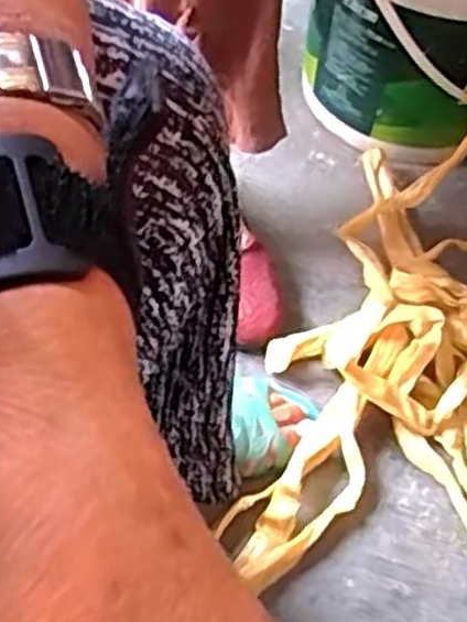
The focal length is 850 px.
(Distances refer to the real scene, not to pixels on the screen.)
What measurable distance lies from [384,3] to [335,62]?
4.14 inches

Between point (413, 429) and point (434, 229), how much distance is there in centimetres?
23.2

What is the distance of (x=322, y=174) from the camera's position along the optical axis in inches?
33.43

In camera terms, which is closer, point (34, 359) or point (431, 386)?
point (34, 359)

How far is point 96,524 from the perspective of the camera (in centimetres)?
13.2

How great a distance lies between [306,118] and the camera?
88.7cm

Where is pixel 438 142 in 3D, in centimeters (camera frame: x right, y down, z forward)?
(20.1, -16.5, 82.7)

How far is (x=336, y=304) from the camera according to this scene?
765 millimetres

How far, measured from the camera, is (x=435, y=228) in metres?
0.829

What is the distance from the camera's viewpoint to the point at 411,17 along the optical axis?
2.341 feet

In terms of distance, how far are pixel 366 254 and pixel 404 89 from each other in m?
0.154

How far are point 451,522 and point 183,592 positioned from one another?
56.7cm

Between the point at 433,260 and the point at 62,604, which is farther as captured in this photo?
the point at 433,260

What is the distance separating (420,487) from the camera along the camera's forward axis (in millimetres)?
678

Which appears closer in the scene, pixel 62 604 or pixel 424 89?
pixel 62 604

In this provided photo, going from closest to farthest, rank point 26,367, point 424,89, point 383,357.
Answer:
point 26,367 < point 383,357 < point 424,89

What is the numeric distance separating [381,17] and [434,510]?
16.33 inches

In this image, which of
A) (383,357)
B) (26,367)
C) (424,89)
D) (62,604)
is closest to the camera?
(62,604)

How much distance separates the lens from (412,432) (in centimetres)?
68.9

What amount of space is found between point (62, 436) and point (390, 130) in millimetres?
737

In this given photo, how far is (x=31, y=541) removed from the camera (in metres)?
0.128

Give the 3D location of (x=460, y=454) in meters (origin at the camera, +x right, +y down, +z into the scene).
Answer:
(0.183, 0.115, 0.681)

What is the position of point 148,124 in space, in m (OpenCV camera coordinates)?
(-0.016, -0.035, 0.157)
